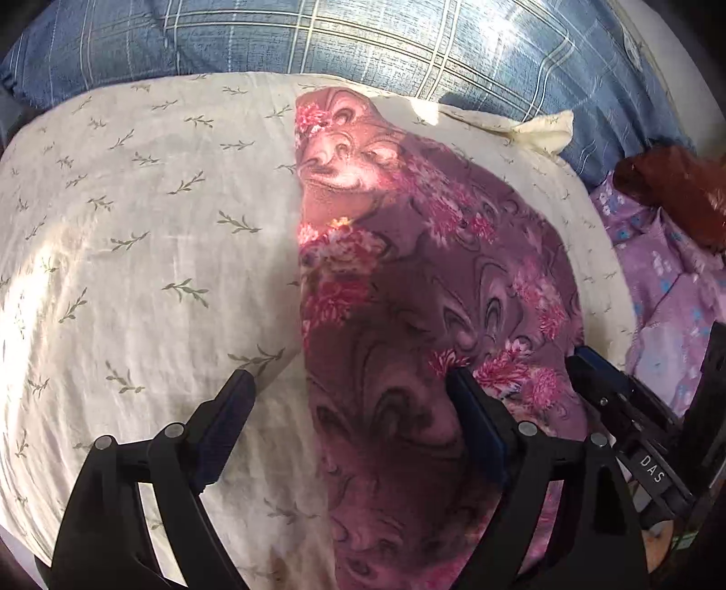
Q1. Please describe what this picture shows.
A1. A dark purple-and-pink floral cloth lies on a cream leaf-print cushion-like surface, with blue plaid fabric behind it, other fabrics at the right, and black gripper parts in the foreground.

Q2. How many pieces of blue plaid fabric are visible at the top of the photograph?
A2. One.

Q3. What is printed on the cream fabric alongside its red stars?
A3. There are no red stars; it has small green leafy sprigs.

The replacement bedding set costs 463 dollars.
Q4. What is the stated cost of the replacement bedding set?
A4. 463 dollars.

Q5. What distance separates the spot at pixel 120,323 from the camera, in inches? Just the number.
A5. 4.1

